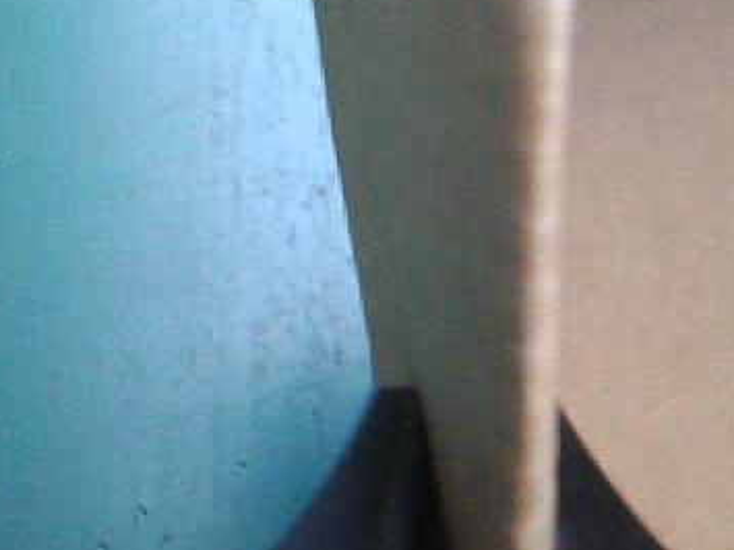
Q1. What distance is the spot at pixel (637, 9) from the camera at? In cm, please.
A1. It's about 18.7 cm away.

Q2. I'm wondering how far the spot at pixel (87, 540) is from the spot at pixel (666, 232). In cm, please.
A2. Estimated: 20.0 cm.

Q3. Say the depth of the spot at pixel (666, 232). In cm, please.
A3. The camera is 19.8 cm from the spot at pixel (666, 232).

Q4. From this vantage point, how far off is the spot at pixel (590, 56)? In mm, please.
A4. Around 188 mm.

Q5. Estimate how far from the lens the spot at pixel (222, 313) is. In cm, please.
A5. Depth: 34.1 cm.

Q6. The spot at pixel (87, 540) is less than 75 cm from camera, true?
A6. yes

